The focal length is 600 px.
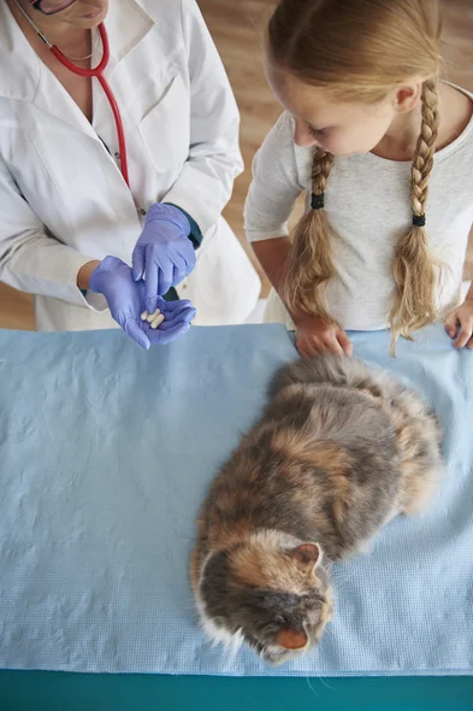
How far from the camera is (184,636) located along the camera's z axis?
3.03ft

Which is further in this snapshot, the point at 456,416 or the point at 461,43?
the point at 461,43

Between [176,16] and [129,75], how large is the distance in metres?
0.15

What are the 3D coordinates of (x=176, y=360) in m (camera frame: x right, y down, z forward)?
(-0.12, 0.01, 1.21)

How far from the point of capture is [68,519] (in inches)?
40.5

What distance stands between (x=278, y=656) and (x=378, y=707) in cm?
16

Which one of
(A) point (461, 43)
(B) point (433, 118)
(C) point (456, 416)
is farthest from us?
(A) point (461, 43)

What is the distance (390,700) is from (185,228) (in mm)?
953

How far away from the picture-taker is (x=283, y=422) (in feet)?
3.56

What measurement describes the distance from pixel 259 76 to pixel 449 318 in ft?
6.09

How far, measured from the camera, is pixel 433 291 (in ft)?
3.78

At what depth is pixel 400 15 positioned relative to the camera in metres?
0.80

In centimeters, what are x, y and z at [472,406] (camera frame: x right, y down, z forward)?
(44, 9, 111)

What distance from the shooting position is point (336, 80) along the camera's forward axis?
2.67 feet

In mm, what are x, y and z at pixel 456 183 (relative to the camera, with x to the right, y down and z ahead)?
(383, -299, 1040)

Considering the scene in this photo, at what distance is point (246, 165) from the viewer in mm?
2483

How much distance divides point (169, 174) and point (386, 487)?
2.69ft

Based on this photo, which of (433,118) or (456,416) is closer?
(433,118)

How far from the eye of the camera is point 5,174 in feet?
4.00

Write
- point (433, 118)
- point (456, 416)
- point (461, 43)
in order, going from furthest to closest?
1. point (461, 43)
2. point (456, 416)
3. point (433, 118)

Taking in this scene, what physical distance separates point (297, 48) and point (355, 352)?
1.90ft

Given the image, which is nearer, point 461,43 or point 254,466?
point 254,466

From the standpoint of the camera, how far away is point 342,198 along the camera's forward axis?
3.57 feet
